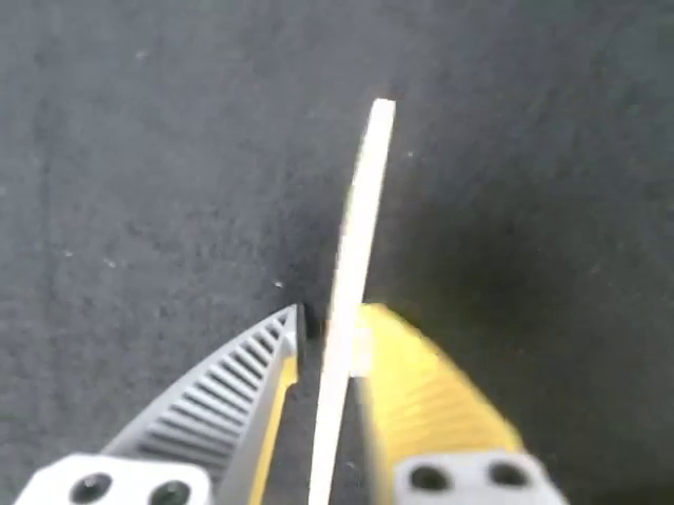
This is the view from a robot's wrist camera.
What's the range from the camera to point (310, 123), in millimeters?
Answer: approximately 125mm
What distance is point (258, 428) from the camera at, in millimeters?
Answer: approximately 95mm
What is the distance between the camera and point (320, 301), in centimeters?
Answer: approximately 14cm
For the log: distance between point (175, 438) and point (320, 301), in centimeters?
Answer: approximately 6cm
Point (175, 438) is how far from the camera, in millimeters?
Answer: approximately 86mm
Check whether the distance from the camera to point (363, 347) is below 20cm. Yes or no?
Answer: yes
